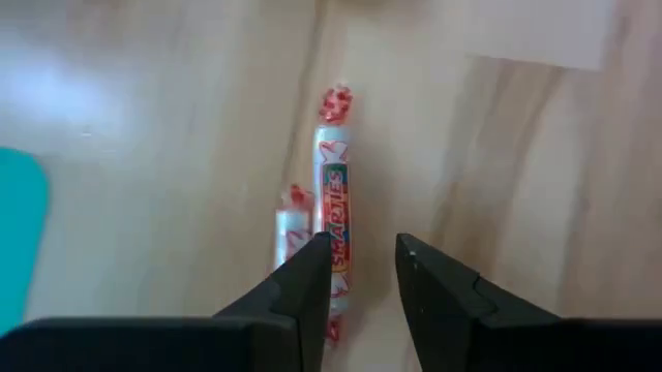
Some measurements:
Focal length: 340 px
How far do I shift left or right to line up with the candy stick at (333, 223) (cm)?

Left 1.0 cm.

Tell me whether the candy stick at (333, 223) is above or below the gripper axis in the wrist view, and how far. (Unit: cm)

Up 0.5 cm.

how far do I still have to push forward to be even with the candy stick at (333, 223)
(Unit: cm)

0.8 cm.

